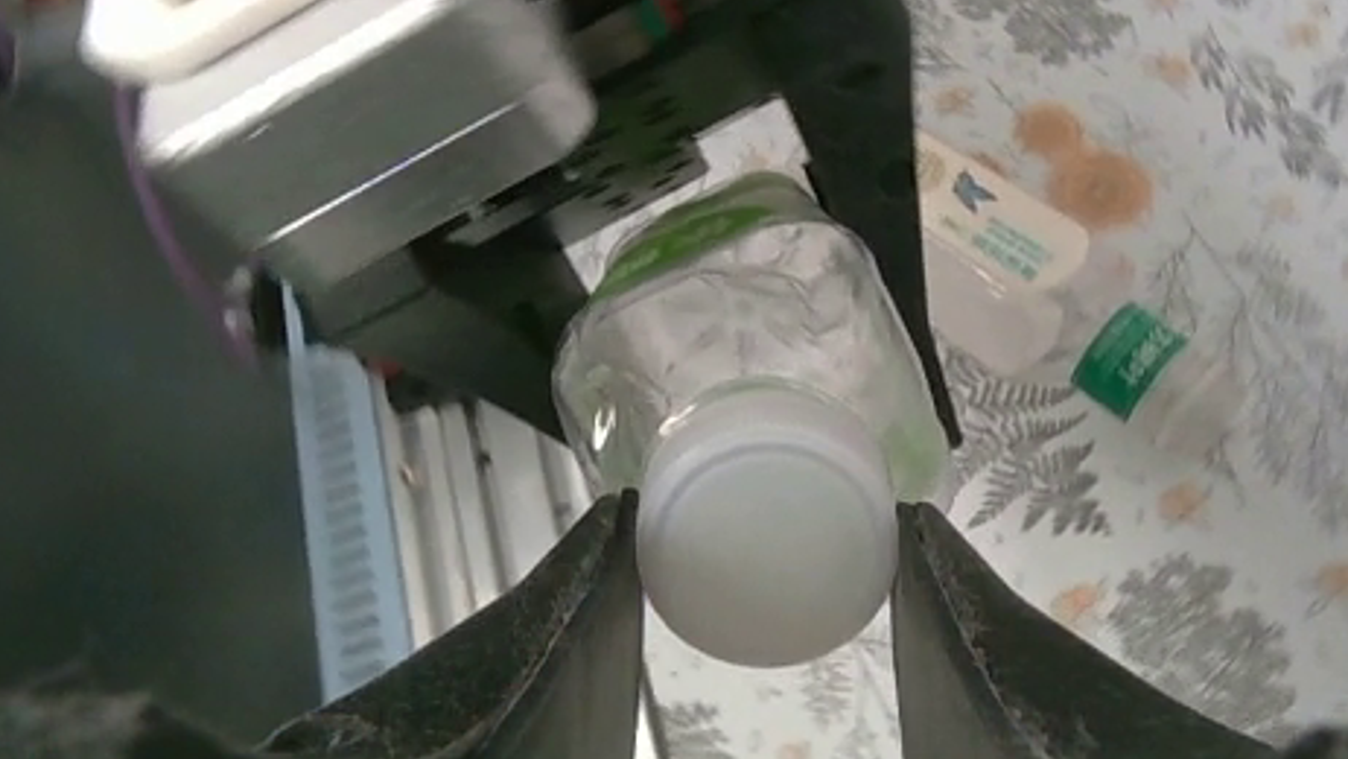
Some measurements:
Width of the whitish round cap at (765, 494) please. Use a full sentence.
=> The true width of the whitish round cap at (765, 494) is 0.031 meters.
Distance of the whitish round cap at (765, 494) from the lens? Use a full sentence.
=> The whitish round cap at (765, 494) sits 0.136 meters from the camera.
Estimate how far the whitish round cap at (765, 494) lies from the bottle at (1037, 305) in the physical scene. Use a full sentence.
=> The whitish round cap at (765, 494) lies at a distance from the bottle at (1037, 305) of about 0.322 meters.
